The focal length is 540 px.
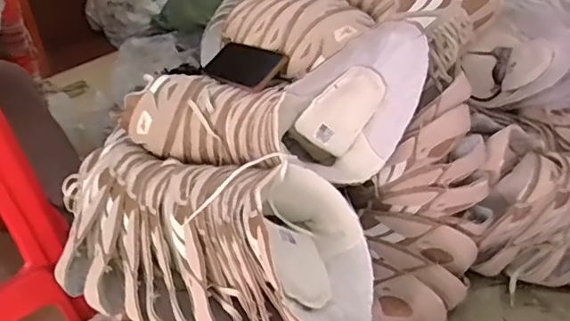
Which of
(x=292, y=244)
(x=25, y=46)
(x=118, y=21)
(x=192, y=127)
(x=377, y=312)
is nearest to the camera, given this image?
(x=292, y=244)

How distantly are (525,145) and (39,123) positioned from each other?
87.6 centimetres

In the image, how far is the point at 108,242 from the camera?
0.743m

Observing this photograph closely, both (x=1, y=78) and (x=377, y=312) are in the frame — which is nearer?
(x=377, y=312)

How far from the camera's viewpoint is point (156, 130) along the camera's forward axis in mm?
806

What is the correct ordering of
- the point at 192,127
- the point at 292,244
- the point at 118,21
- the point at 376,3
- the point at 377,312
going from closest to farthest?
the point at 292,244 → the point at 377,312 → the point at 192,127 → the point at 376,3 → the point at 118,21

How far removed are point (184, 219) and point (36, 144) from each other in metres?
0.482

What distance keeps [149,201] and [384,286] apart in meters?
0.338

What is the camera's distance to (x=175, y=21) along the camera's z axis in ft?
6.696

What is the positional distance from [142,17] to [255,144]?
1.603 meters

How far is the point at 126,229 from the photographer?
0.743 meters

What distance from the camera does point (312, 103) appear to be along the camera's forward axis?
2.398ft

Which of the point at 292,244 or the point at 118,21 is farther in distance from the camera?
the point at 118,21

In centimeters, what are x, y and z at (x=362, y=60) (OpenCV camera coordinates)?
(10.4, -13.5, 72.1)

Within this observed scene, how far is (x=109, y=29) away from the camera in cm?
218.2

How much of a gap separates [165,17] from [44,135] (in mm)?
1150

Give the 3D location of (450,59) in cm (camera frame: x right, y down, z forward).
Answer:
(26.0, -15.9, 84.5)

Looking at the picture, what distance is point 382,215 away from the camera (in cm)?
77.2

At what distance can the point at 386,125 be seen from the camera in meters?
0.740

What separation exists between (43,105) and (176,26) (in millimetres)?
1096

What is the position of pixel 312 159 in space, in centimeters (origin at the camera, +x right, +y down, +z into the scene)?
(4.2, -0.2, 82.3)

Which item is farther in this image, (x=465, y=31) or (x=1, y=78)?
(x=1, y=78)

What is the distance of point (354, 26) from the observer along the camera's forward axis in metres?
0.770
